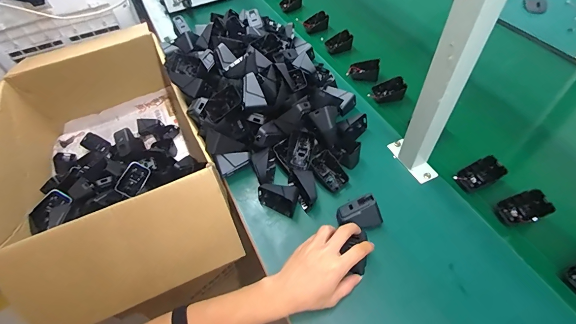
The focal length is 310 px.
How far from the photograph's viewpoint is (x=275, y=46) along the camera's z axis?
2.331ft

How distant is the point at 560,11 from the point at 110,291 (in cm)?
129.4

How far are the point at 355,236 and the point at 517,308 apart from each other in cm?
24.0

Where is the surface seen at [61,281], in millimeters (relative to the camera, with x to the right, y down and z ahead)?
(-324, 171, 449)

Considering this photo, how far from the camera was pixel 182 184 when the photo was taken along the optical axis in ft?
1.702

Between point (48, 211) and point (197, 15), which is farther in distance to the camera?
point (197, 15)

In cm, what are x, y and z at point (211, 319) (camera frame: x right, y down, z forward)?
(-9.8, 20.3, 40.5)

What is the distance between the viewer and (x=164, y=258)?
50.0 cm

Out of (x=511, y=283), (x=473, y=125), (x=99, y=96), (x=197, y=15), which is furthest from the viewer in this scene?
(x=197, y=15)

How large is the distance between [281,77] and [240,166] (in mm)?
192

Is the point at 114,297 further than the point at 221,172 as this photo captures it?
No

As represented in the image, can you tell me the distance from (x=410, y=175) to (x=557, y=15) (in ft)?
2.462

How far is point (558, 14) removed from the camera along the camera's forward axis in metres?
0.889

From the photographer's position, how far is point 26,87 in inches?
29.65

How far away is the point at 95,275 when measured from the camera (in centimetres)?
46.3

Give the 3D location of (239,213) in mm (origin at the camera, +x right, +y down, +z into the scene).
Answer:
(-84, 89, 537)

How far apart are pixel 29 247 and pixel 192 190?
23.5cm

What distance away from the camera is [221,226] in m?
0.535

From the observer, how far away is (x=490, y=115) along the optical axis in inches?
27.50

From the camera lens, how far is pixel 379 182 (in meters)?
0.593

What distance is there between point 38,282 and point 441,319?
22.36 inches

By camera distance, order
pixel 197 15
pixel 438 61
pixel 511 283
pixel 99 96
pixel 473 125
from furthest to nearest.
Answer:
pixel 197 15 → pixel 99 96 → pixel 473 125 → pixel 511 283 → pixel 438 61
